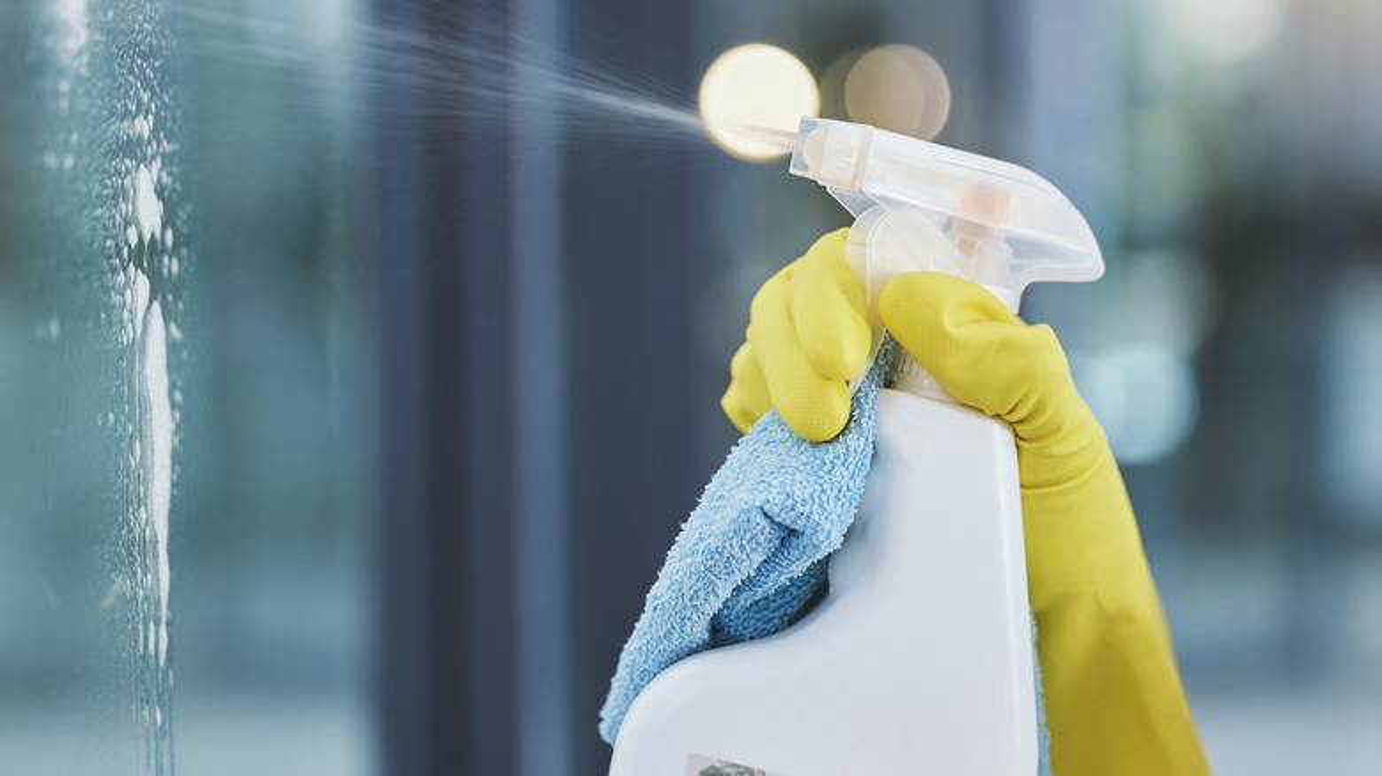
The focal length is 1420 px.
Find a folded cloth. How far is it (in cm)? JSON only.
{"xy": [750, 546], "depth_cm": 42.3}
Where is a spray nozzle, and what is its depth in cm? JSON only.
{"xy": [943, 211], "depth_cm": 46.9}
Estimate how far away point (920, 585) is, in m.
0.432
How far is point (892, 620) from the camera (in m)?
0.432
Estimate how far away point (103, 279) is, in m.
0.498
